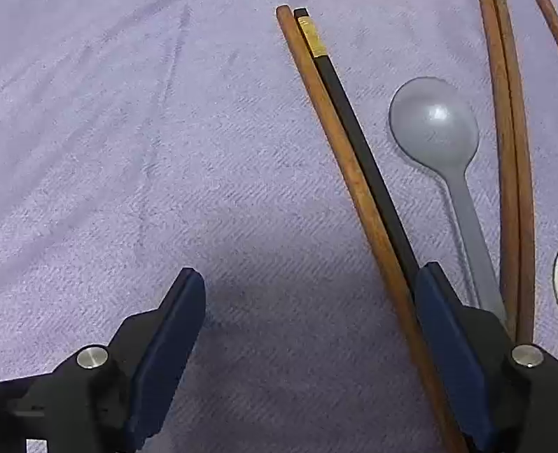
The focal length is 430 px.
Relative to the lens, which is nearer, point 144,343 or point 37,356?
point 144,343

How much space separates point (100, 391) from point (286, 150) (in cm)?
11.1

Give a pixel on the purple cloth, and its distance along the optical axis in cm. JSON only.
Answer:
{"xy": [43, 113], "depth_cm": 17.8}

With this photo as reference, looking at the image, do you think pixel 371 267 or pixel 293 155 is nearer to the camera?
pixel 371 267

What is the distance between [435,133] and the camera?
0.479 ft

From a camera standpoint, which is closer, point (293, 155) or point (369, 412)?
point (369, 412)

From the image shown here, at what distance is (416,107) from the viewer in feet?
0.49

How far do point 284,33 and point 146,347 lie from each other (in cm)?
16.0

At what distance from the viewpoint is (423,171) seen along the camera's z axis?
0.15 m

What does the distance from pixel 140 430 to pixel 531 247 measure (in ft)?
0.42

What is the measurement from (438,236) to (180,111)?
0.371ft

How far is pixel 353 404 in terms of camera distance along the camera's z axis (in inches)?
4.52

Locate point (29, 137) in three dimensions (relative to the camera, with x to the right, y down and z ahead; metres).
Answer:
(-0.116, -0.037, 0.171)

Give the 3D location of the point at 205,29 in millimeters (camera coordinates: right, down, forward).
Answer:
(-39, -98, 198)

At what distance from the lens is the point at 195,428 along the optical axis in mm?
114

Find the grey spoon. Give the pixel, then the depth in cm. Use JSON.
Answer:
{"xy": [438, 126], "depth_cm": 14.6}

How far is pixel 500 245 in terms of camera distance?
133 mm

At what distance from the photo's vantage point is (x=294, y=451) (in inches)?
4.31

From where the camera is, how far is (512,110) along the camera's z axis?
158 millimetres
